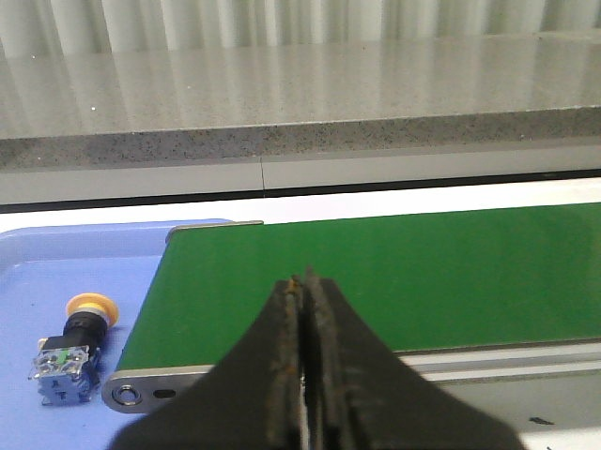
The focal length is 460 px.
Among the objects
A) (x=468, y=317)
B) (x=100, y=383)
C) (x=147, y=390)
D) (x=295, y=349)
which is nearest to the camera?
(x=295, y=349)

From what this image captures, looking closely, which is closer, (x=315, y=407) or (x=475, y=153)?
(x=315, y=407)

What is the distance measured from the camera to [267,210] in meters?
0.546

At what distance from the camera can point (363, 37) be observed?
1.067 meters

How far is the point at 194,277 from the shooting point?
32.1 cm

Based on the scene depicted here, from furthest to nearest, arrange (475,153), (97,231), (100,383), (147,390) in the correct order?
1. (475,153)
2. (97,231)
3. (100,383)
4. (147,390)

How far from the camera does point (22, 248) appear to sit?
463 millimetres

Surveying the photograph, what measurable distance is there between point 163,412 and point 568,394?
0.928 feet

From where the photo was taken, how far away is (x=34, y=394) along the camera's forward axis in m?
0.323

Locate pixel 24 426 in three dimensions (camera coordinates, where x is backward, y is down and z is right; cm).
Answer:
(-30.0, 14.4, -18.0)

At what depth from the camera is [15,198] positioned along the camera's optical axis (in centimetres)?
57.2

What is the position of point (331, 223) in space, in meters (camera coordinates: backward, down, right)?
(-0.374, 0.016, 0.025)

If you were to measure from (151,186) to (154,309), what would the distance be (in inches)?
12.07

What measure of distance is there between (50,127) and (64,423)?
382 millimetres

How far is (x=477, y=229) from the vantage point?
355 mm

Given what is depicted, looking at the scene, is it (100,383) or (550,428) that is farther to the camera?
(100,383)

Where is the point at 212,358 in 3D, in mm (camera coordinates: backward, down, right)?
(-253, 84, -48)

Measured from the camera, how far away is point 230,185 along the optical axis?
0.576 metres

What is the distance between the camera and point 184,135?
0.536 meters

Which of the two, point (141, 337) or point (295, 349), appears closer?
point (295, 349)

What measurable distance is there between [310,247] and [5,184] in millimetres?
427

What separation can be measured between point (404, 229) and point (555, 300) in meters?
0.116
